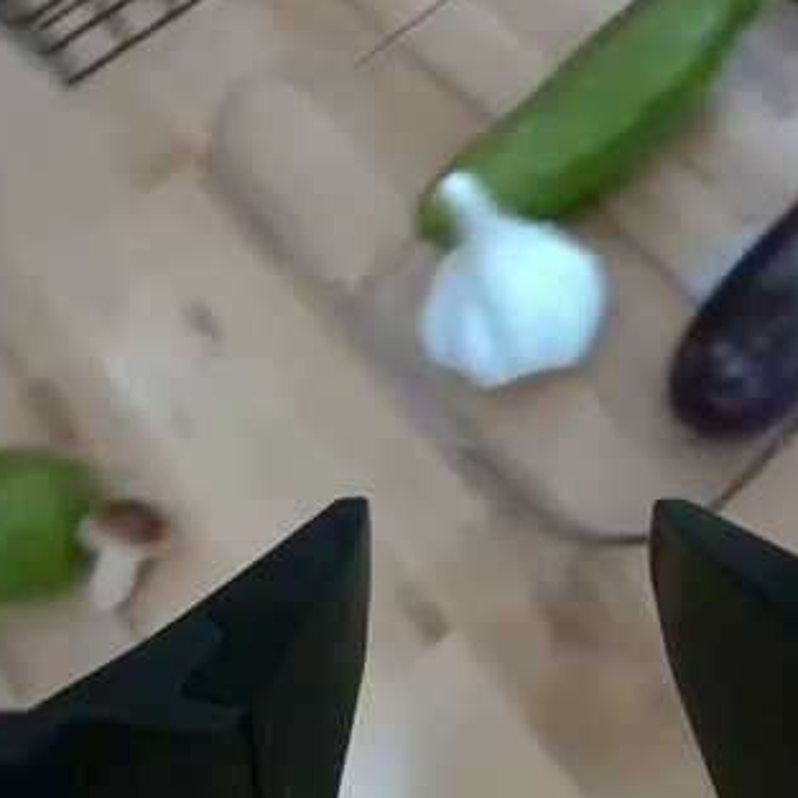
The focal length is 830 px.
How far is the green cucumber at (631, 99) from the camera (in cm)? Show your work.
Real size ≈ 4.5 cm
Edges: (583, 44), (666, 138)
Size in the image = √((666 - 583)² + (138 - 44)²) = 125 px
Depth = focal length × real size / size in the image = 830 × 4.5 / 125 = 29.9 cm
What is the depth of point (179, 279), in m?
0.330
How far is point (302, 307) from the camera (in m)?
0.320
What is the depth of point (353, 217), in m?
0.332
